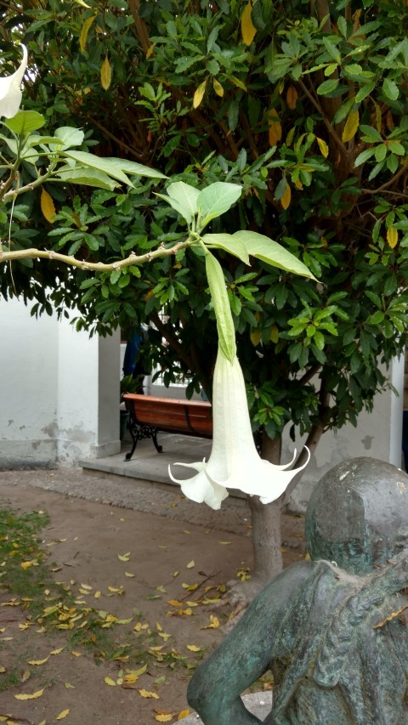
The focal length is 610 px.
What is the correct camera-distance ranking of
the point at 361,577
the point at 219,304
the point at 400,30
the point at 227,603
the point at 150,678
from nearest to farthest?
the point at 219,304 < the point at 361,577 < the point at 400,30 < the point at 150,678 < the point at 227,603

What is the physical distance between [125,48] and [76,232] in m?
0.95

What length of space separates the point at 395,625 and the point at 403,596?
5 cm

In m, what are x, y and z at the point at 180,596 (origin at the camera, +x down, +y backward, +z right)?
(1.58, -4.09, -0.16)

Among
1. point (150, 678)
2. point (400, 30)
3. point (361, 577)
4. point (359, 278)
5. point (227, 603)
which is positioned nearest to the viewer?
point (361, 577)

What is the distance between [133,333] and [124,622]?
6.13ft

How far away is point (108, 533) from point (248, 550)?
1.27 m

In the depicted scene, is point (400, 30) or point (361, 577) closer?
point (361, 577)

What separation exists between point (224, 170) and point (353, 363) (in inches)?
37.8

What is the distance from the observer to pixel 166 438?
28.8 feet

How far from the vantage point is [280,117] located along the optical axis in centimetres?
254

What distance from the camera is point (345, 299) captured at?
8.83ft

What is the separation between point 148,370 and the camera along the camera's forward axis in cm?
340

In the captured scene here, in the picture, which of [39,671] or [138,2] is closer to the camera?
[138,2]

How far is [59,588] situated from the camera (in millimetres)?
4234

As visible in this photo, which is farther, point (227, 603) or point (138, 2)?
point (227, 603)

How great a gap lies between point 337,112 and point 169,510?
4419mm

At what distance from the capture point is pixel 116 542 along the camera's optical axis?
16.6 feet

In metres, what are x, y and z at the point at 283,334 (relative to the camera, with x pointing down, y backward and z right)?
(-0.11, -2.44, 0.32)

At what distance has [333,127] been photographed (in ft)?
8.04

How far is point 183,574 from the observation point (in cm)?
442

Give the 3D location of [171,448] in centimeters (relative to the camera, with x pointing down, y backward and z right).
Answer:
(113, -801, -43)

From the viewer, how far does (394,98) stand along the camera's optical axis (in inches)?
71.2
